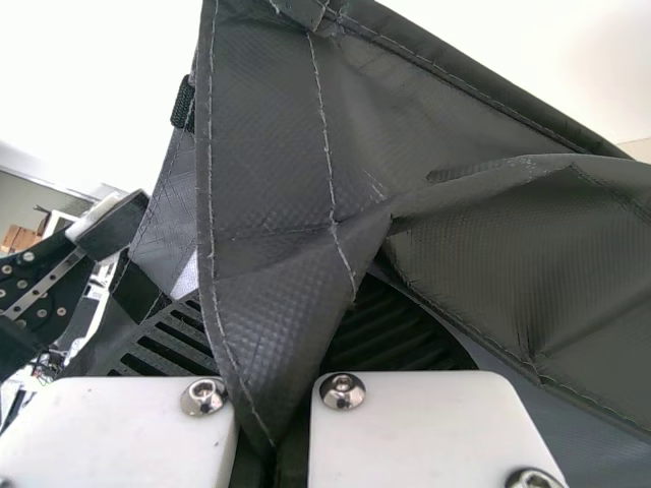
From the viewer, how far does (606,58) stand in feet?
1.09

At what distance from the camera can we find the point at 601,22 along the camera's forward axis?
304 millimetres
